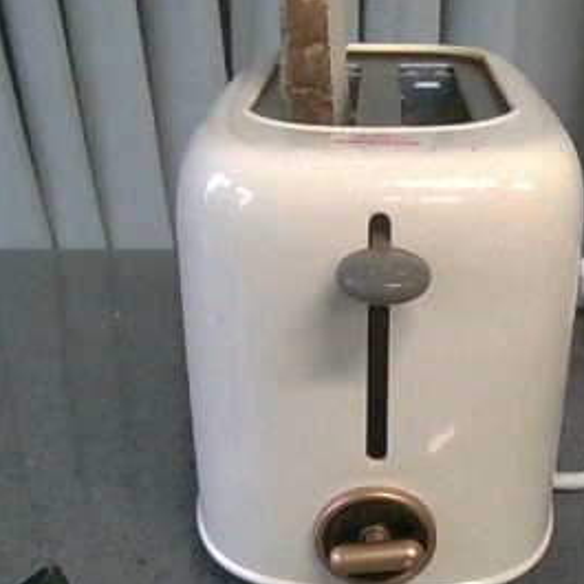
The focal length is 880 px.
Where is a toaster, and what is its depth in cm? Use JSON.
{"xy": [380, 261], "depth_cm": 22.1}
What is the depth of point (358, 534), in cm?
27.6
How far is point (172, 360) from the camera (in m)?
0.482
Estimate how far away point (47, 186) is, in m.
0.601
